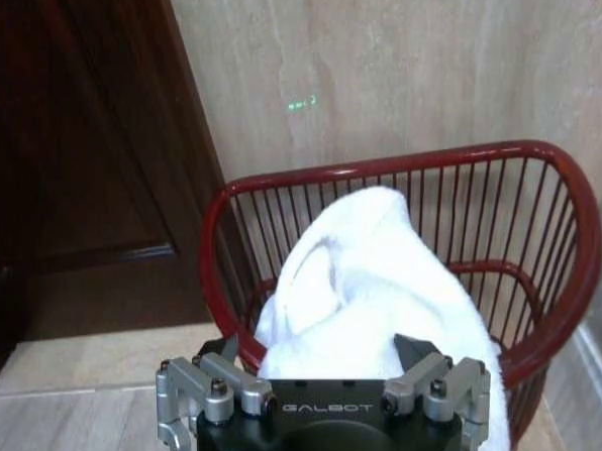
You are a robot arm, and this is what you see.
depth offset the spot at pixel (107, 147) relative to the hamper near (399, 166):
173 mm
3D dist the hamper near (399, 166) to the spot at pixel (142, 348):
714 mm
viewer distance to the spot at pixel (578, 350):
471 mm
